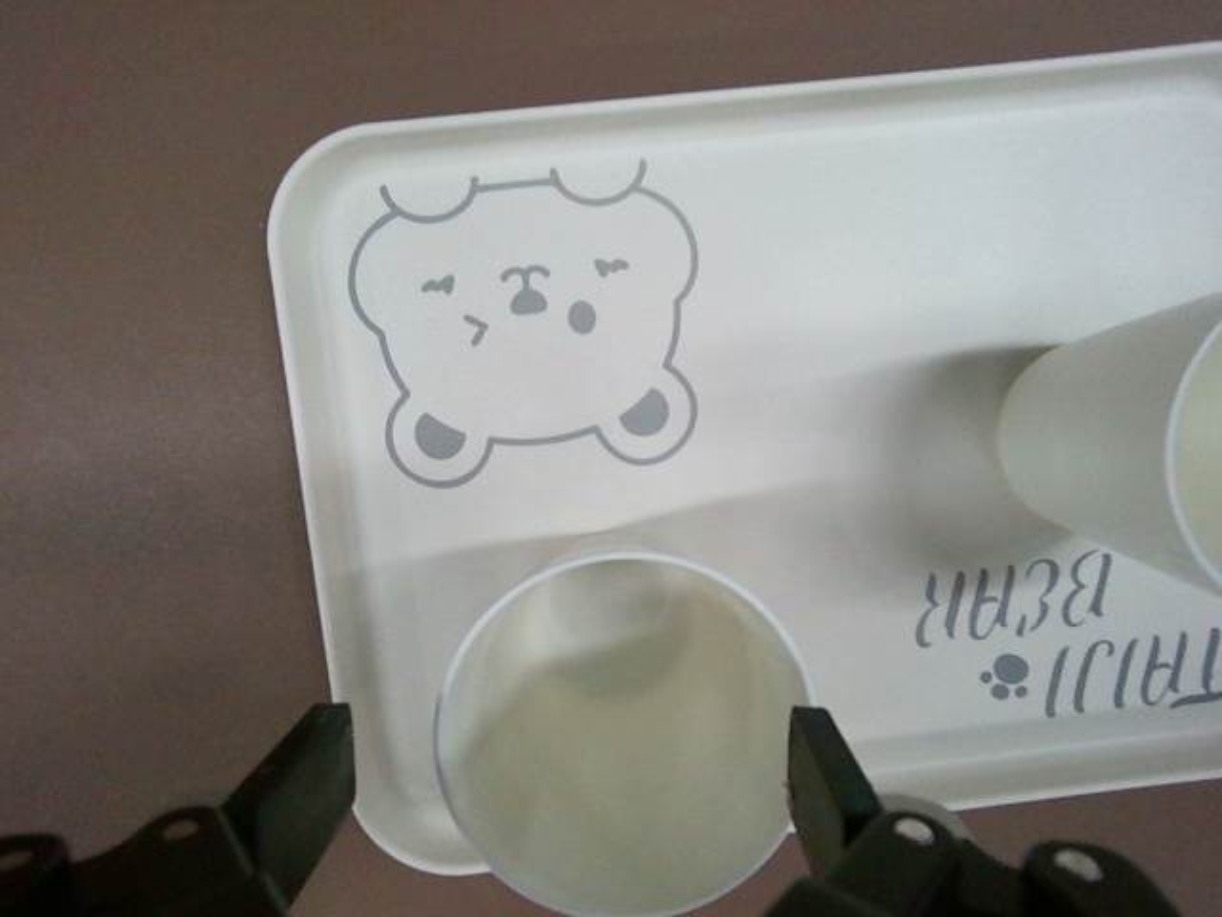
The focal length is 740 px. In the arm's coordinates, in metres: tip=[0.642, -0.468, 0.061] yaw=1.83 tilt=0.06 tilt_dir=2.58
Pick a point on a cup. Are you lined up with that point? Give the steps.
Cup: at (617, 698)
Spot straight below the gripper: (574, 661)
Error right in the picture ≈ 0.013 m
Error up in the picture ≈ -0.011 m
Picture right, in the arm's axes = (cos(yaw), sin(yaw)) = (cos(1.83), sin(1.83)) = (-0.256, 0.967)
Picture up, in the arm's axes = (-sin(yaw), cos(yaw)) = (-0.967, -0.256)
Move = error right · picture right + error up · picture up = 0.013 · (-0.256, 0.967) + (-0.011) · (-0.967, -0.256) = (0.007, 0.015) m
Target = tip + move = (0.642, -0.468) + (0.007, 0.015) = (0.649, -0.453) m
Distance to move = √(0.007² + 0.015²) = 0.017 m
Lined up (within 0.02 m)? 0.017 < 0.02, so yes
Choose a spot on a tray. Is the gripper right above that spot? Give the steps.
Tray: at (722, 329)
Spot straight below the gripper: (574, 661)
Error right in the picture ≈ 0.047 m
Error up in the picture ≈ 0.100 m
Picture right, in the arm's axes = (cos(yaw), sin(yaw)) = (cos(1.83), sin(1.83)) = (-0.256, 0.967)
Picture up, in the arm's axes = (-sin(yaw), cos(yaw)) = (-0.967, -0.256)
Move = error right · picture right + error up · picture up = 0.047 · (-0.256, 0.967) + 0.100 · (-0.967, -0.256) = (-0.109, 0.020) m
Target = tip + move = (0.642, -0.468) + (-0.109, 0.020) = (0.533, -0.448) m
Distance to move = √((-0.109)² + 0.020²) = 0.111 m
Lined up (within 0.02 m)? 0.111 ≥ 0.02, so no
